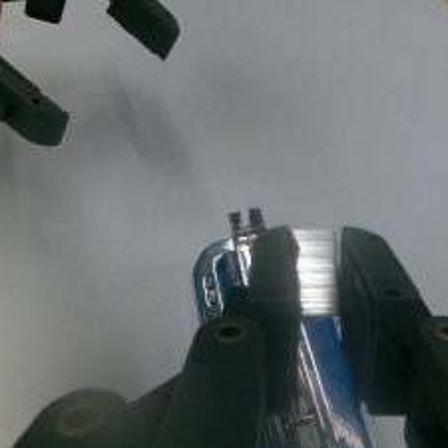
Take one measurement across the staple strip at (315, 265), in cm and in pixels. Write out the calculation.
Physical size ≈ 1.9 cm
Edge pixels: (314, 229), (317, 314)
Apparent size = √((317 − 314)² + (314 − 229)²) = 85 px
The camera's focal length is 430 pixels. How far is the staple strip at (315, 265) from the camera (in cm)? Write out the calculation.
Depth = focal length × physical size / apparent size = 430 × 1.9 / 85 = 9.6 cm
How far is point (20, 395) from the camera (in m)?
0.183
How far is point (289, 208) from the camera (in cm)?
24.1
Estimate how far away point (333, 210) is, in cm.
24.0
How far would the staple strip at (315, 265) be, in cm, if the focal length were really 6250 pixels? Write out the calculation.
Depth = focal length × physical size / apparent size = 6250 × 1.9 / 85 = 139.7 cm
